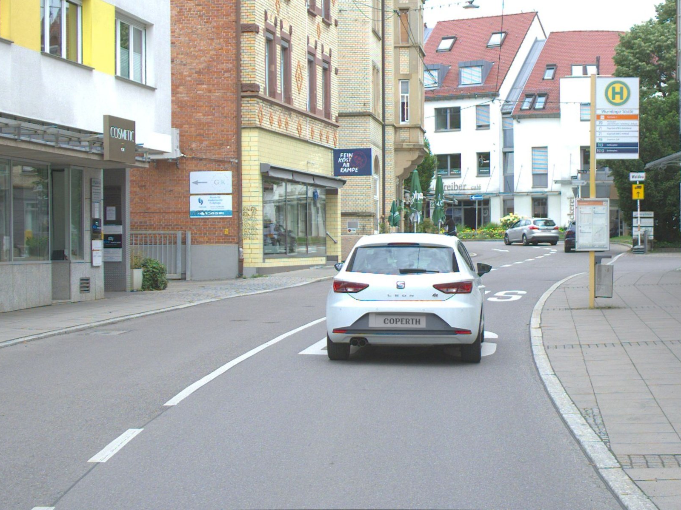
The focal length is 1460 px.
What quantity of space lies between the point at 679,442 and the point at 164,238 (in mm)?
30689

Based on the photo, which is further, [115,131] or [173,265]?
[173,265]

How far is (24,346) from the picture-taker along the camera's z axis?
18.7 meters

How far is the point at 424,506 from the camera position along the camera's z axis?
27.3 ft

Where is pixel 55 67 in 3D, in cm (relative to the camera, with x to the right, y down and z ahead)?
(-503, -330, 2582)

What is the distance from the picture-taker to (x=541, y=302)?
27346 mm

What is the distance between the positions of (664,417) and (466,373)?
388cm

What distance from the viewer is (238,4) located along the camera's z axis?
131 feet

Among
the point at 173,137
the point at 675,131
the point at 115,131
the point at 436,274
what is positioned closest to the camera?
the point at 436,274

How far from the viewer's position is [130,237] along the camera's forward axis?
3274 centimetres

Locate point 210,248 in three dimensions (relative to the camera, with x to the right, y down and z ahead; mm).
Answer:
(-3571, -178, 39964)

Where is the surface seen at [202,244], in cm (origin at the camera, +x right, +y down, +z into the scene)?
(-377, -30, 3989)

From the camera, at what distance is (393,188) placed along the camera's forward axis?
58.6 meters

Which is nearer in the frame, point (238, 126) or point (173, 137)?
point (173, 137)

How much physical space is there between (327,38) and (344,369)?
31666 millimetres

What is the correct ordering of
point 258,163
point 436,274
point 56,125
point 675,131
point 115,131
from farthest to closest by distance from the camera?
point 675,131, point 258,163, point 115,131, point 56,125, point 436,274

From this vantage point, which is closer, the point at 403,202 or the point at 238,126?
the point at 238,126

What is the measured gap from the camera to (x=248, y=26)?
3974 centimetres

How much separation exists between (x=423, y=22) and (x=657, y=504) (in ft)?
176

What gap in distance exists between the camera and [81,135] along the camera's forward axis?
2544cm

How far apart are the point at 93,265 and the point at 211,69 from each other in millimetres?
13256

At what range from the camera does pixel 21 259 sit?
24.7m

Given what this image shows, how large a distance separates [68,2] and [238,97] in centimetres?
1130
